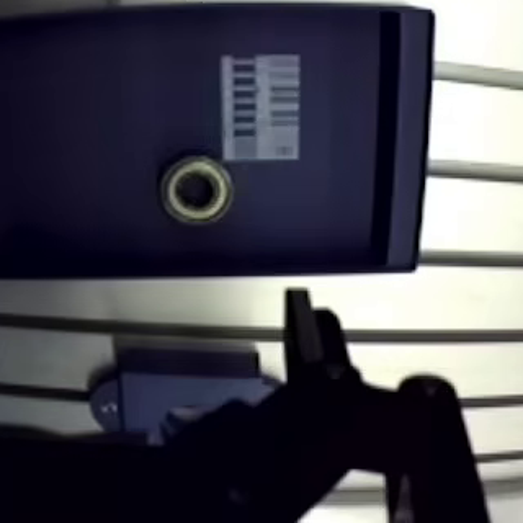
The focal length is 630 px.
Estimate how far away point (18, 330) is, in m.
0.34
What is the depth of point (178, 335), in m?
0.34
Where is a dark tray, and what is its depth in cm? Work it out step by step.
Position in the image: (268, 95)
Edges: (197, 5), (201, 275)
Span in the image = √((201 − 197)² + (275 − 5)²) = 270 px
Real span ≈ 12.7 cm
Distance from the camera = focal length × real span / span in the image = 630 × 12.7 / 270 = 29.6 cm
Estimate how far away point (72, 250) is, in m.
0.31
